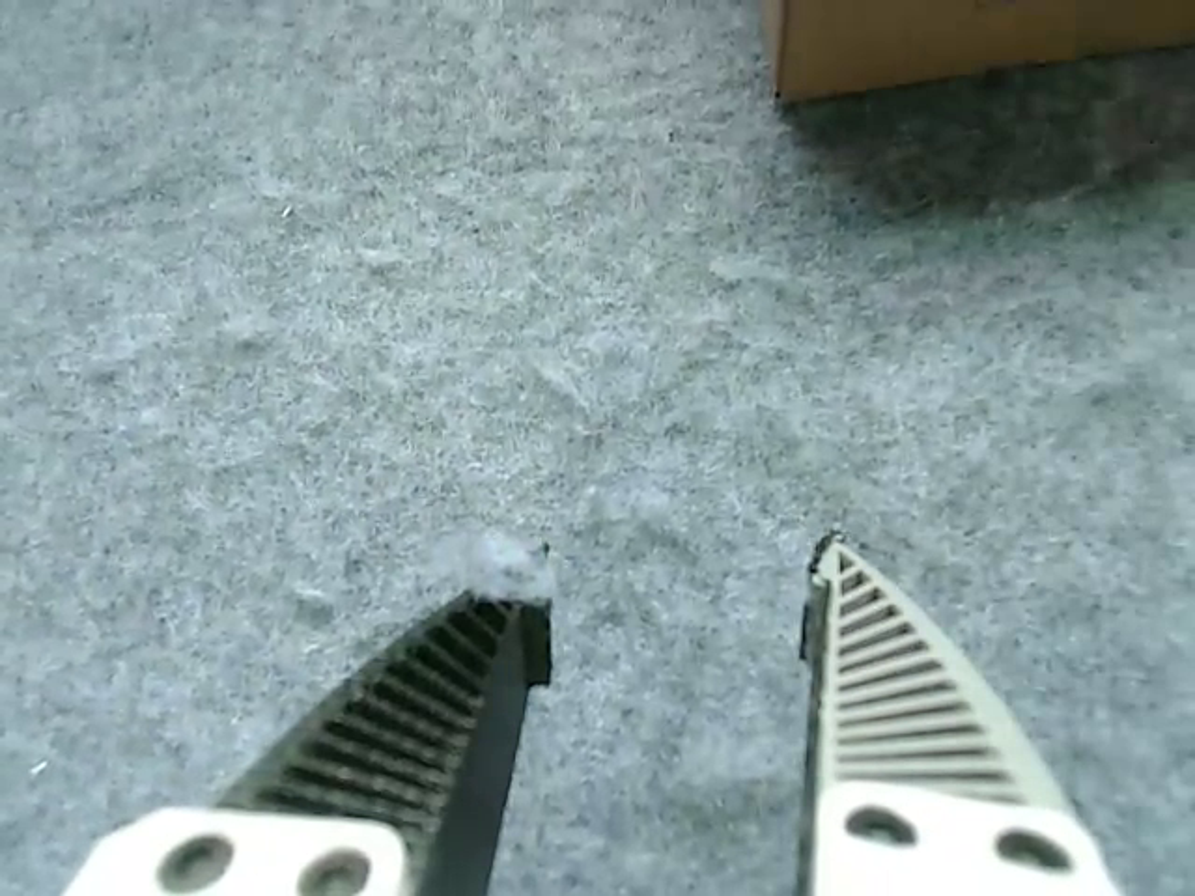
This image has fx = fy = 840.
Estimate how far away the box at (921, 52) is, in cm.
16.0
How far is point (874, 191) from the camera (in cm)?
16.2
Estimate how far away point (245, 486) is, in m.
0.171
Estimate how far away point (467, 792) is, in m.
0.092
